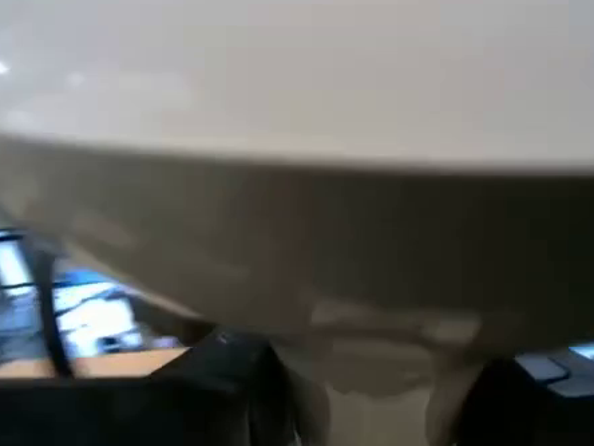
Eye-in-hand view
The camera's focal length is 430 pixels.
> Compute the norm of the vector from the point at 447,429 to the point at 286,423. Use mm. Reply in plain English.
The point at 447,429 and the point at 286,423 sit about 29 millimeters from each other.
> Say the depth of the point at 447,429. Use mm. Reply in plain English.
The point at 447,429 has a depth from the camera of 73 millimeters.
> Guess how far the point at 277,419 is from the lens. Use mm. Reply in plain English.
The camera is separated from the point at 277,419 by 75 millimeters.
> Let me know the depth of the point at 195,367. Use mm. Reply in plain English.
The distance from the camera to the point at 195,367 is 65 millimeters.
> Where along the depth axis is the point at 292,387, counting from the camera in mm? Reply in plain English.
The depth of the point at 292,387 is 76 millimeters.
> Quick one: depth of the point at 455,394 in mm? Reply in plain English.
From the viewpoint of this photo, the point at 455,394 is 68 millimeters away.
